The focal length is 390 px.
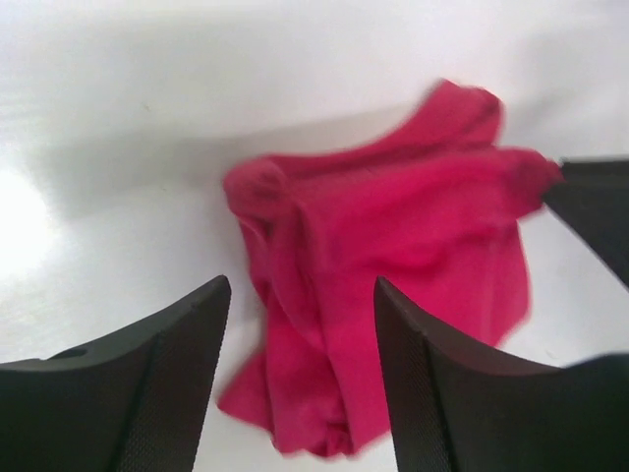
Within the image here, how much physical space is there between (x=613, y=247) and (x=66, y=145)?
0.25 m

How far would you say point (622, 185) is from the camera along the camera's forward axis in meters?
0.17

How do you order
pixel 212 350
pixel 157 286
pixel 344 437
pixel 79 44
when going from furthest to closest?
pixel 344 437, pixel 157 286, pixel 79 44, pixel 212 350

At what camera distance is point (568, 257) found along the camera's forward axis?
39.1 cm

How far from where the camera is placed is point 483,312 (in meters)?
0.26

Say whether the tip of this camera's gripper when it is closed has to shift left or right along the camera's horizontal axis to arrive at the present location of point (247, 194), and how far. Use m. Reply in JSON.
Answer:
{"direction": "left", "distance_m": 0.025}

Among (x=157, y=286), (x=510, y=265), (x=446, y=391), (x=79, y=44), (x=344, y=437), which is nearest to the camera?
(x=446, y=391)

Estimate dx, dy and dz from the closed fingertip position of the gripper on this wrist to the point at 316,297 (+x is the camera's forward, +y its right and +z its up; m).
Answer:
(0.052, 0.007, -0.013)

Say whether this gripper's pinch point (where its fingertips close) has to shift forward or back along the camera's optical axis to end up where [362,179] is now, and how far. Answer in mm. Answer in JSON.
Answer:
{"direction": "forward", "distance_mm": 44}

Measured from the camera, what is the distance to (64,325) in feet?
0.59

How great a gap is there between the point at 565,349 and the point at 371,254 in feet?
1.18

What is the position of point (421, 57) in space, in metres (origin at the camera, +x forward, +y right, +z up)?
(0.249, 0.069, 0.118)

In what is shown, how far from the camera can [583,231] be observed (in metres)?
0.19

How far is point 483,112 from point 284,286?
0.18 metres

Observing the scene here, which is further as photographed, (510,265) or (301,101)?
(510,265)

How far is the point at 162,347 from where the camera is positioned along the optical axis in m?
0.08

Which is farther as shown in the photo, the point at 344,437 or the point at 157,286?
the point at 344,437

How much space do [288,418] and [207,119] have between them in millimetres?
170

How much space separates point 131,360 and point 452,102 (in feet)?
0.83

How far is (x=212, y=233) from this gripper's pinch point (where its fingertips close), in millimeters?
76

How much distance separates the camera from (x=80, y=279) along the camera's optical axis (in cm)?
17.8

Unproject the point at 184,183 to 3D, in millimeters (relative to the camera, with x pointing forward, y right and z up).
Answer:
(192, -65, 28)

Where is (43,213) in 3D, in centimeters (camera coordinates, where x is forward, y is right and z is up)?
(16.6, -11.8, 1.1)

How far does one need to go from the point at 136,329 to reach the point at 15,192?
0.374ft

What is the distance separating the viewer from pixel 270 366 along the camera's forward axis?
0.22 metres

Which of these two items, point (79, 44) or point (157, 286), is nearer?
point (79, 44)

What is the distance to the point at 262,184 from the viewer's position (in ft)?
0.60
